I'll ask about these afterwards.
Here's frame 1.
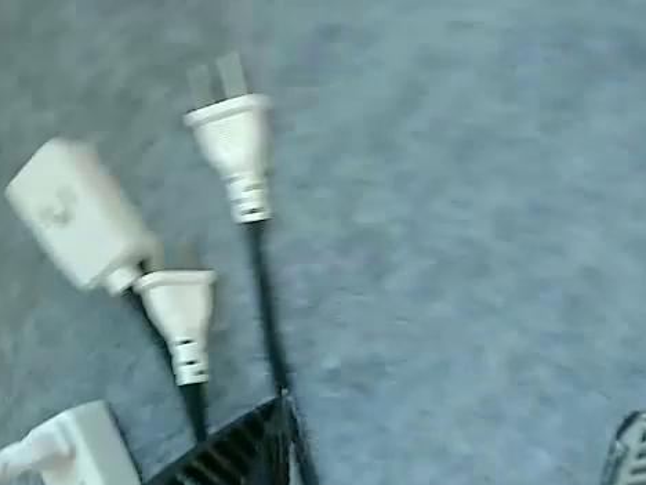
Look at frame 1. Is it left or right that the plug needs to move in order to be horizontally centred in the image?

right

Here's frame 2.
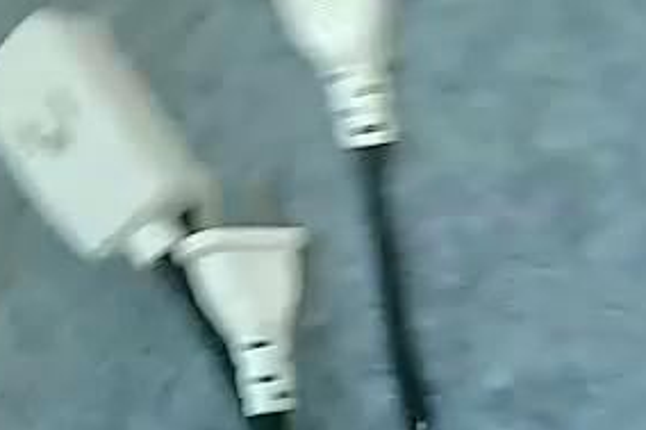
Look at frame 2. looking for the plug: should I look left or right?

left

